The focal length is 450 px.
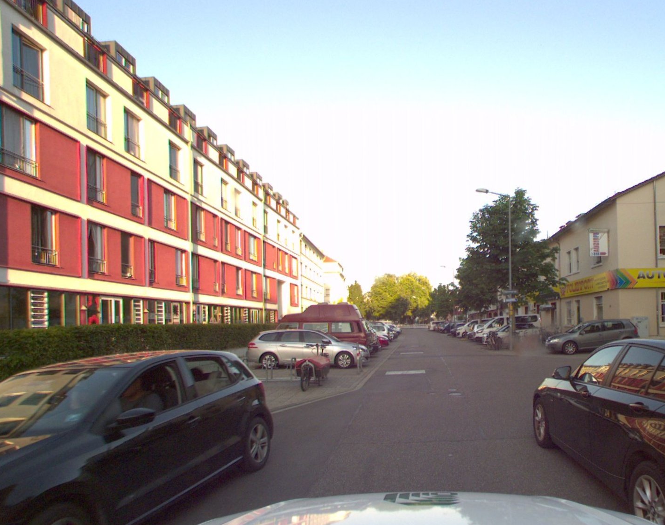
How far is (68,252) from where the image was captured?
23170 millimetres

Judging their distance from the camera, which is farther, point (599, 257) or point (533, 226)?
point (533, 226)

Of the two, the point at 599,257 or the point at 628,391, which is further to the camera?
the point at 599,257

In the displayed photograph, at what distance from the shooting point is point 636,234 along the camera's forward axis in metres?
21.8

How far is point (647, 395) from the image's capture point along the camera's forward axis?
9.14ft

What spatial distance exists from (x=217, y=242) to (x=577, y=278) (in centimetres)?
2719

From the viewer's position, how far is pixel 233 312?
133ft

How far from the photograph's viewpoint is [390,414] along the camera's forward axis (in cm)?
748

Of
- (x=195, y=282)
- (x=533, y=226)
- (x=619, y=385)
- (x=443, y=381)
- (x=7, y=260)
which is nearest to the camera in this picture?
(x=619, y=385)

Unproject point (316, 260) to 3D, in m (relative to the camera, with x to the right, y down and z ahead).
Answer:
(-2.03, -0.14, 76.28)

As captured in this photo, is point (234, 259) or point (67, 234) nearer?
point (67, 234)

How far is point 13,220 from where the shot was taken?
20673mm

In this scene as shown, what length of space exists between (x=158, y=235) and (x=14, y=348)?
761 inches

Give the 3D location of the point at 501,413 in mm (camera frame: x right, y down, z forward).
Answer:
(2775, 2436, 6851)

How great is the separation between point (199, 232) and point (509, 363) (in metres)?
26.6

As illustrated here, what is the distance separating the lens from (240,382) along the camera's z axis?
522cm

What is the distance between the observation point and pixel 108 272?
2566 cm

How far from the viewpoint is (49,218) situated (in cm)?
2287

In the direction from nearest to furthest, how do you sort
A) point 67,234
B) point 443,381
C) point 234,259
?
point 443,381 < point 67,234 < point 234,259

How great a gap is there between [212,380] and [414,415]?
364cm

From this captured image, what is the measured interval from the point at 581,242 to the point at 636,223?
5.63 meters

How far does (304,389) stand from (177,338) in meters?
8.53

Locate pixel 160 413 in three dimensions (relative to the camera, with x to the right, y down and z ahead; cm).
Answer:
(-131, 118, 373)
